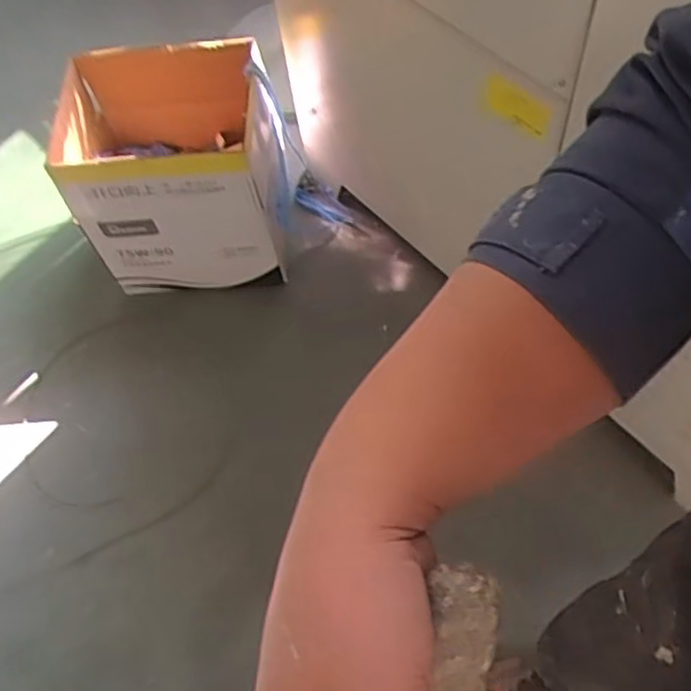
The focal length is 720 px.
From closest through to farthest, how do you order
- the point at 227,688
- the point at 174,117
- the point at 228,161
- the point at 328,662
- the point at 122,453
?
the point at 328,662 < the point at 227,688 < the point at 228,161 < the point at 122,453 < the point at 174,117

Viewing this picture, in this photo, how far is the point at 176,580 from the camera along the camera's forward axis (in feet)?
4.31

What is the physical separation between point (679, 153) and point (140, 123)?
1.45 meters

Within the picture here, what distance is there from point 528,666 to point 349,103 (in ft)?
3.33

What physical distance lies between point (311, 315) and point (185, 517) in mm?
461

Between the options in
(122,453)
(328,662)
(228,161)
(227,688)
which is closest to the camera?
(328,662)

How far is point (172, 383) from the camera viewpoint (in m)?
1.44

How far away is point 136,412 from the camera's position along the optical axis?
1.42 m

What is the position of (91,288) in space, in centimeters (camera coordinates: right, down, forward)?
(-54.3, -12.2, 154.8)

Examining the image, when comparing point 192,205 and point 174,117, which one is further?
point 174,117

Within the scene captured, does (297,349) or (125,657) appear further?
(297,349)

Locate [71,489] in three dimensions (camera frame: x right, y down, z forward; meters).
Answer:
(-0.493, 0.259, 1.300)

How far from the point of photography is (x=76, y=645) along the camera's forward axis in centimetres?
123.8

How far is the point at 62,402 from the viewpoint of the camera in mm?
1441

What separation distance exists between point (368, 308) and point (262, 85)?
1.571ft

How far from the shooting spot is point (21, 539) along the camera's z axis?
126.1cm

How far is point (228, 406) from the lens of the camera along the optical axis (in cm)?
141.1

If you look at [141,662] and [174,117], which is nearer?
[141,662]

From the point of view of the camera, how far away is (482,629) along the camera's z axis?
0.25 m

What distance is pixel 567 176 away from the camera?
11.29 inches

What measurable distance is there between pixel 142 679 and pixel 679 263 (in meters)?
1.23

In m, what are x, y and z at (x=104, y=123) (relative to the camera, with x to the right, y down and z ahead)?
(-0.511, -0.469, 1.536)

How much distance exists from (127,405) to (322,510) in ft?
4.10
